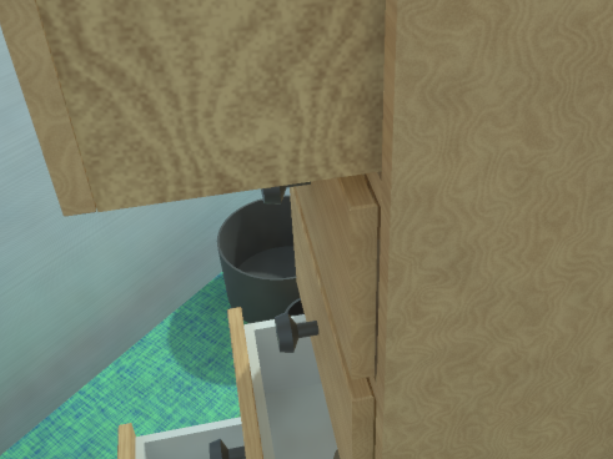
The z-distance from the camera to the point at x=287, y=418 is 25.4 inches.
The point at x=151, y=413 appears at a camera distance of 32.8 inches.
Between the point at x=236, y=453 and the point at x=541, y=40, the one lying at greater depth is the point at x=236, y=453.
